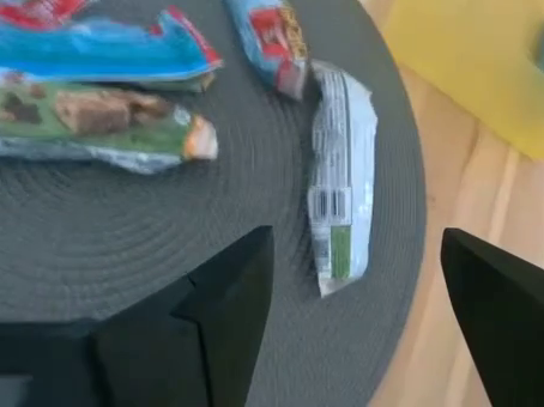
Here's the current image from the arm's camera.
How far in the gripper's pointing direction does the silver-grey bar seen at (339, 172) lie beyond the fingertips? 9.3 cm
